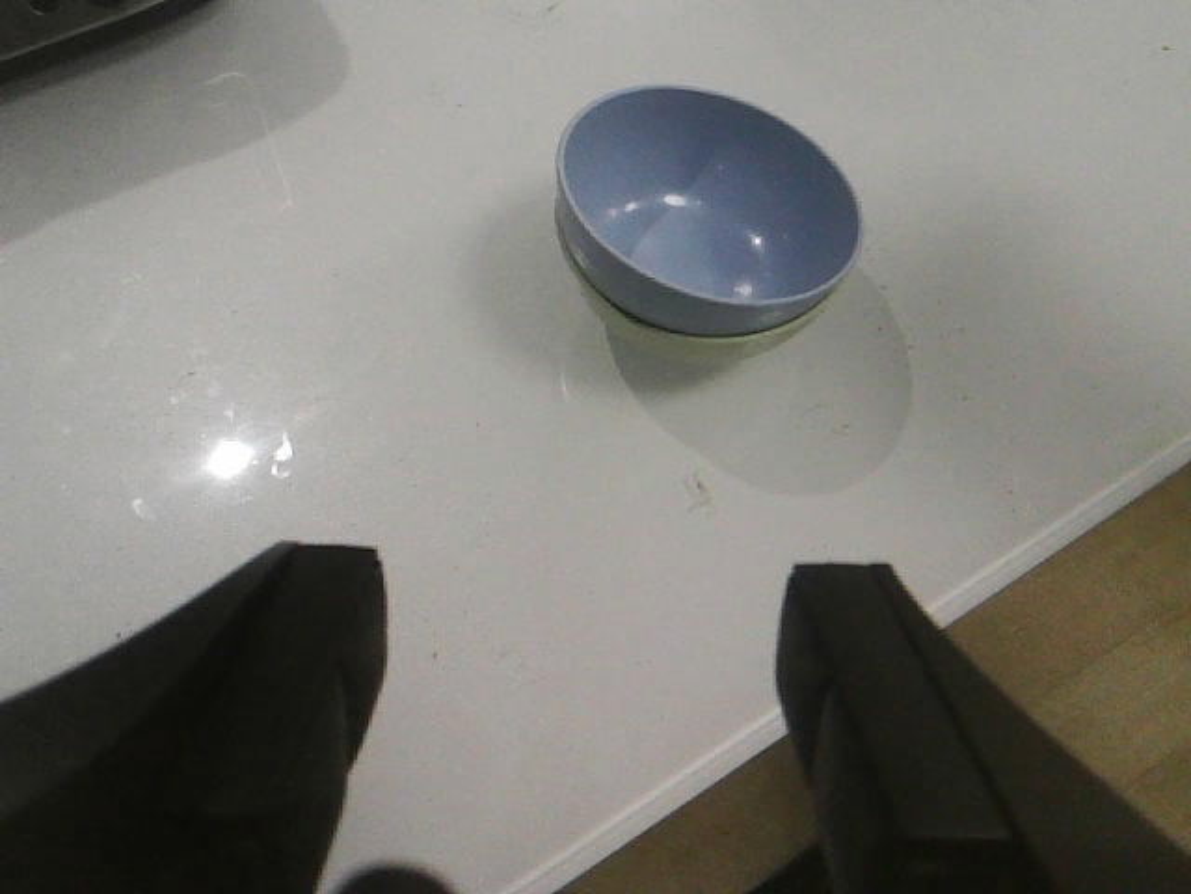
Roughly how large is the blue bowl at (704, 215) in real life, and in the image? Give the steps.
True size ≈ 13.2 cm
Edge pixels: (557, 212), (858, 212)
Size in the image = 858 − 557 = 301 px
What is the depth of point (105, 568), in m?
0.379
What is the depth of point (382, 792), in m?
0.341
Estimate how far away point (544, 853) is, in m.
0.333
